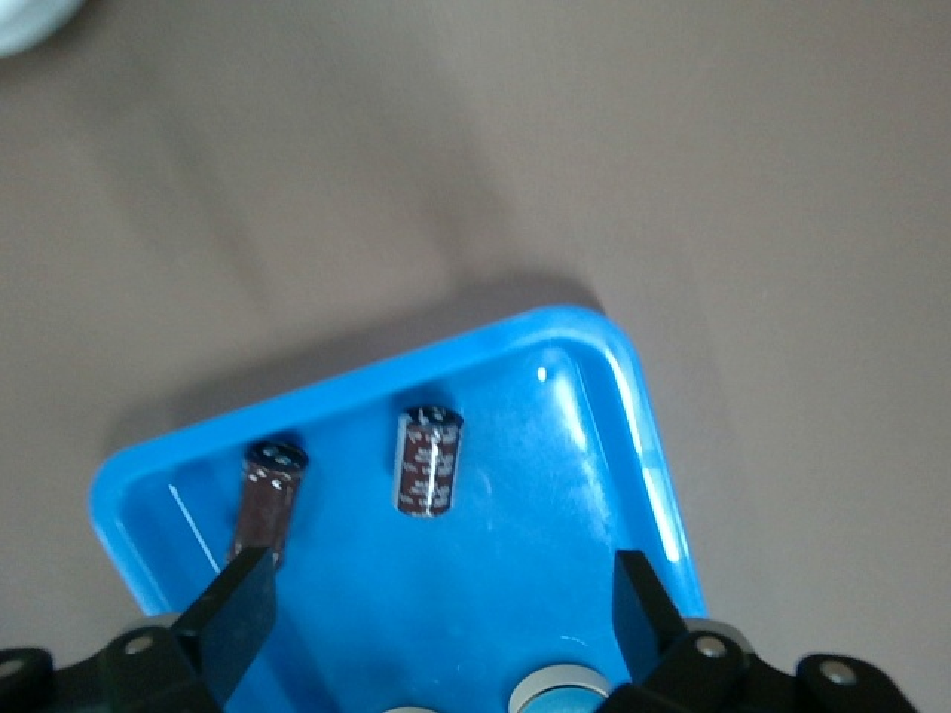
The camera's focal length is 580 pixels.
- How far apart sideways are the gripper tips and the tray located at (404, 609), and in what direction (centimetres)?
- 3.0 cm left.
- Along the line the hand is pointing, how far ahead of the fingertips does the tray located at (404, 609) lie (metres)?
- Approximately 0.137 m.
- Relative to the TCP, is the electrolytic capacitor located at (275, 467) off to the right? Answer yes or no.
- No.
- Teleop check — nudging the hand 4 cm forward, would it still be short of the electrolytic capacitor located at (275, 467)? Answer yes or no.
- Yes.
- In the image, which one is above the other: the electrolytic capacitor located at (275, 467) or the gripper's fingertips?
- The electrolytic capacitor located at (275, 467).
